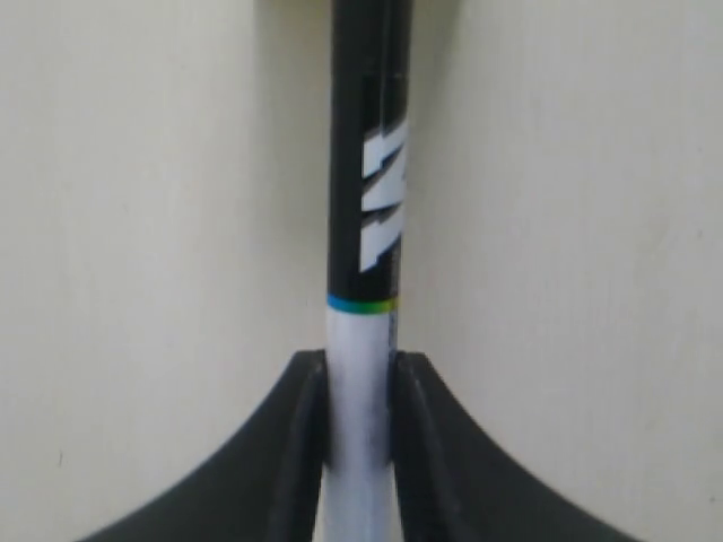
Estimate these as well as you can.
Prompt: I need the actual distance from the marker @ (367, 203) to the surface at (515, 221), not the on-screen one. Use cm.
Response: about 6.3 centimetres

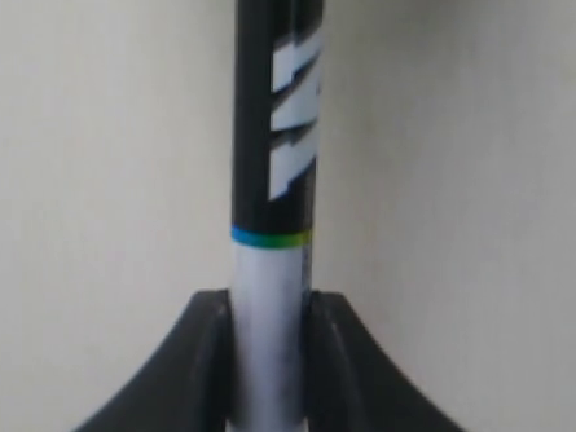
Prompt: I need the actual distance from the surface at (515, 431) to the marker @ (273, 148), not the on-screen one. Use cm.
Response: about 9.2 centimetres

